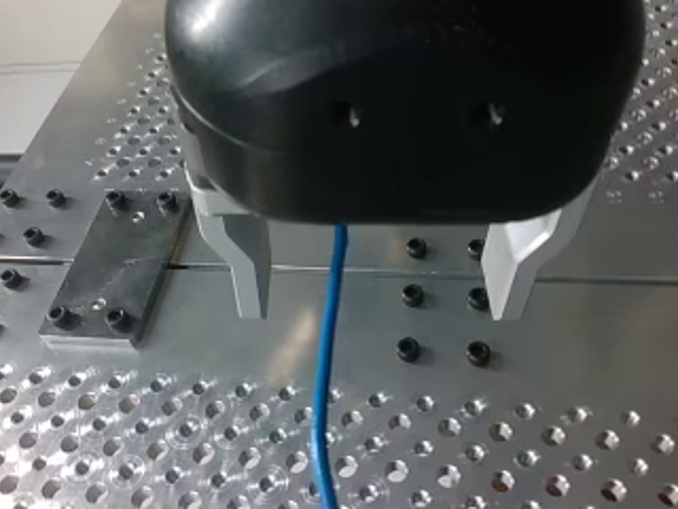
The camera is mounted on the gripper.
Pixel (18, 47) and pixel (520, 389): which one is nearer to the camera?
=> pixel (520, 389)
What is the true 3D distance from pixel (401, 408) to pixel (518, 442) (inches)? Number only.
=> 1.9
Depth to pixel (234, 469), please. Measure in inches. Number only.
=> 10.2
